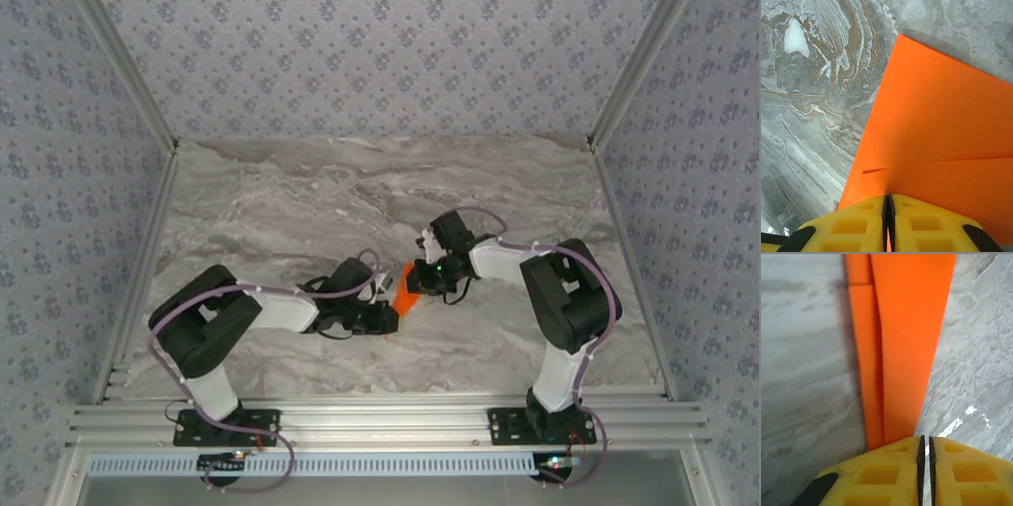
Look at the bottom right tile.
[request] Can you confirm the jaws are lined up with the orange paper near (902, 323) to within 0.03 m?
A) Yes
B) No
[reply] B
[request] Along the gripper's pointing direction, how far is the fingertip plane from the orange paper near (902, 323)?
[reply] 1.0 cm.
